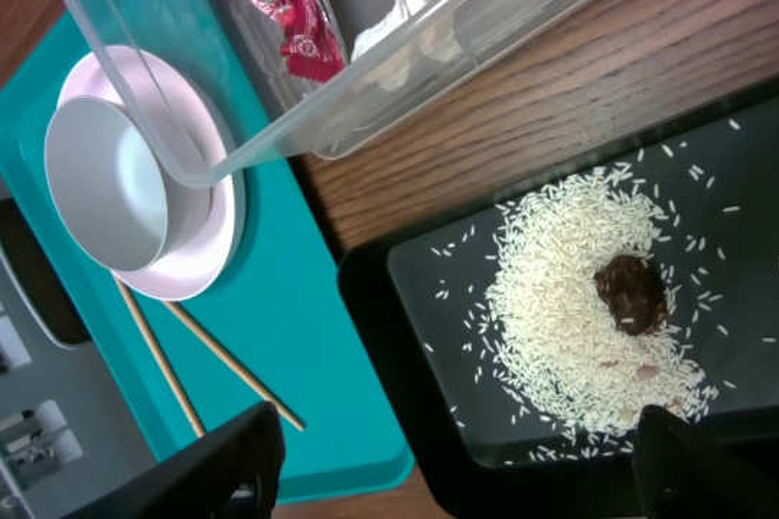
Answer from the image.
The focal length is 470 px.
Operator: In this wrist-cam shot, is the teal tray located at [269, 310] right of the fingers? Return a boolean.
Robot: false
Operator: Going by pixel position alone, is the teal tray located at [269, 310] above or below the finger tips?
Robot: Above.
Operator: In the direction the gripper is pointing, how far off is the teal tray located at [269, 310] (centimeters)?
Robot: Approx. 23.4 cm.
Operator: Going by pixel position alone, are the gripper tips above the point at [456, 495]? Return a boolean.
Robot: True.
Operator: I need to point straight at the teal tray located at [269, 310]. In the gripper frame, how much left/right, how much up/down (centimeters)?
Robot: Left by 14.4 cm, then down by 11.3 cm.
